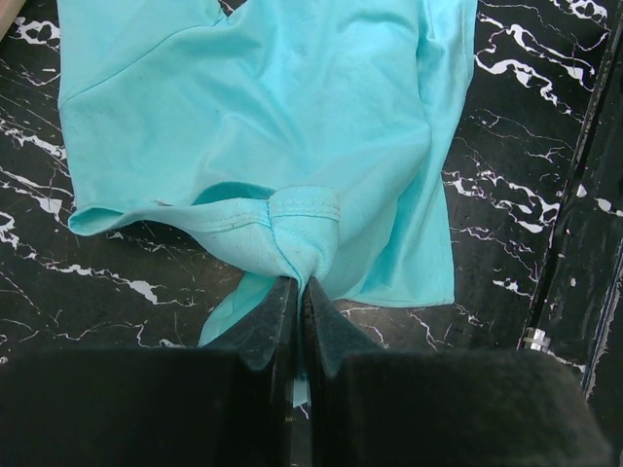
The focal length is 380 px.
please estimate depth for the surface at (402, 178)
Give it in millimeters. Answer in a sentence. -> It's roughly 319 mm from the lens.
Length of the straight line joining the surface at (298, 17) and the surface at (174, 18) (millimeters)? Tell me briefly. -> approx 113 mm
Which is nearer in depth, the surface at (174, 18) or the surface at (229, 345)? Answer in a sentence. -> The surface at (229, 345) is in front.
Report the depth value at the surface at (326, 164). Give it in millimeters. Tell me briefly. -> Estimated at 330 mm.
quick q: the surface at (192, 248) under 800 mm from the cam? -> yes
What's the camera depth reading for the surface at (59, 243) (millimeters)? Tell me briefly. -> 326 mm.
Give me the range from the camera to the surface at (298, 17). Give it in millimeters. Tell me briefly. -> Close to 358 mm.
